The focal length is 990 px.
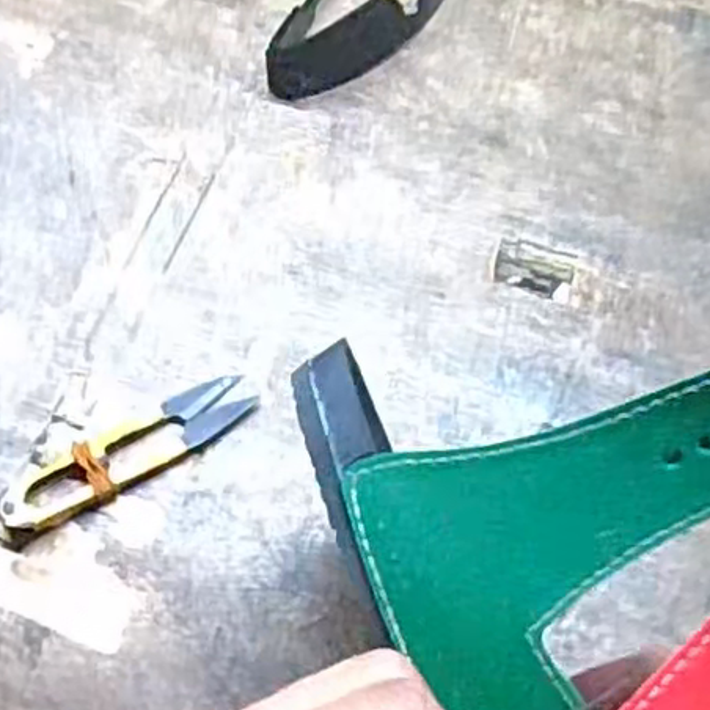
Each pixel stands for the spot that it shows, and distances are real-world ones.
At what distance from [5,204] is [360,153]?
6.26 inches

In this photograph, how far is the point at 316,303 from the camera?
0.409 meters

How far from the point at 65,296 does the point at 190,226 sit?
61 mm

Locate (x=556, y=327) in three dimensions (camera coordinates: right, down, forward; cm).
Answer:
(8.2, -1.1, 41.1)

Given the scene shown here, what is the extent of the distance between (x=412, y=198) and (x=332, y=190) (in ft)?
0.116

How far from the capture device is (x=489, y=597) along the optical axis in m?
0.244

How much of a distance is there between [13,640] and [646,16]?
1.347ft

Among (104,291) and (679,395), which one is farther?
(104,291)

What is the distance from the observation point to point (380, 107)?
0.462m

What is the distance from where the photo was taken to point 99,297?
40.3 centimetres

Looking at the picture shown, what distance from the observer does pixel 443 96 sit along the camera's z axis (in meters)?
0.469

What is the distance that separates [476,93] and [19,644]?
1.028 feet

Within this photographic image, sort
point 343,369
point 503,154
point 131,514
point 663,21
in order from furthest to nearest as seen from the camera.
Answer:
1. point 663,21
2. point 503,154
3. point 131,514
4. point 343,369

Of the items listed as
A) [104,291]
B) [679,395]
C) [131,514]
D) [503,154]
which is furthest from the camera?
[503,154]

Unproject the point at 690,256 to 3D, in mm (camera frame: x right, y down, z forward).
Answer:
(142, -42, 432)

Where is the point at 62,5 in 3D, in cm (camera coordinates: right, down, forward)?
(-14.4, -17.2, 47.7)

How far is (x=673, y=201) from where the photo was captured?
44.6 centimetres

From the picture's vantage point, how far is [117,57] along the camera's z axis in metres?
0.464

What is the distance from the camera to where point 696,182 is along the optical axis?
0.452 m

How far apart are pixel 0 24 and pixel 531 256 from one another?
277 mm

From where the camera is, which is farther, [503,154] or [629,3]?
[629,3]

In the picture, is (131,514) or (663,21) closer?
(131,514)

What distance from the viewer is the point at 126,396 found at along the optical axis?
0.382m
